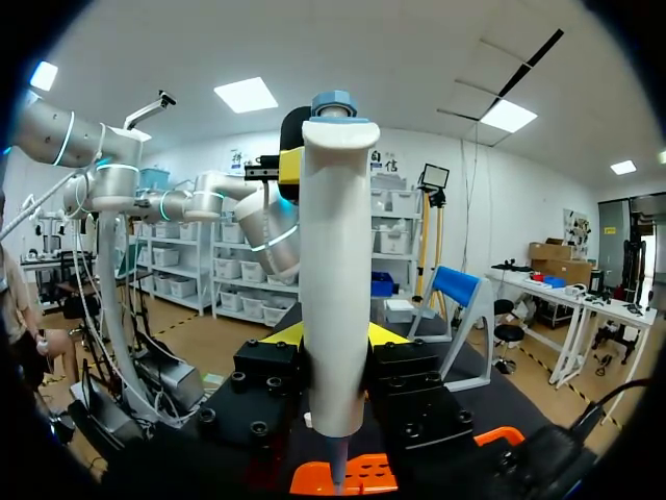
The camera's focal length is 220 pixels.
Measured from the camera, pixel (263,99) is 2.00 m away.
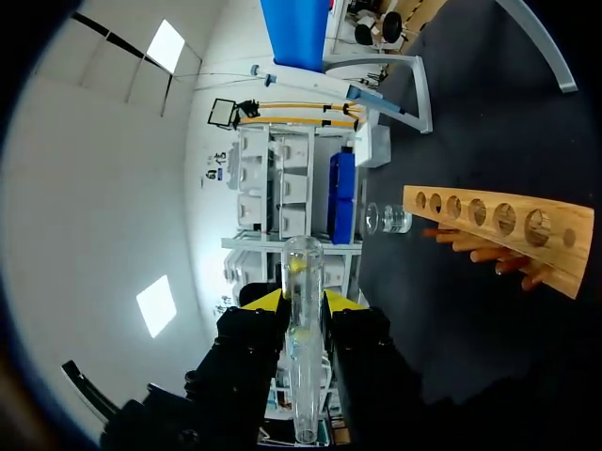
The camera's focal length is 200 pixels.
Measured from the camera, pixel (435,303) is 0.25 m away.
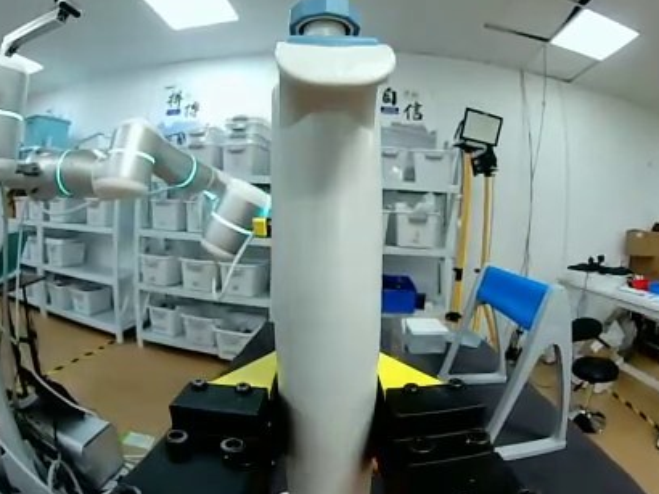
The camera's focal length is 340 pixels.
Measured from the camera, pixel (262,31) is 2.35 m away.
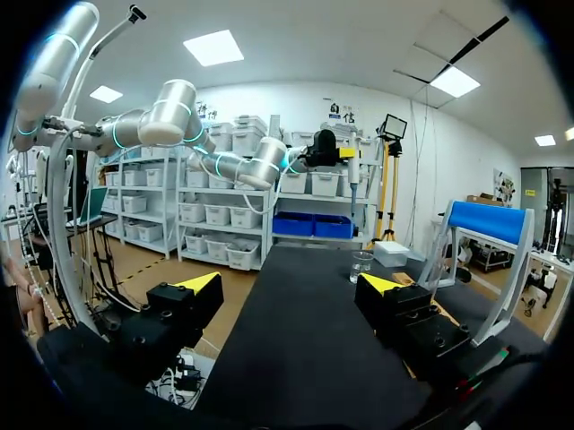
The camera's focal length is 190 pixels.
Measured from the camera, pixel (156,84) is 2.01 m away.
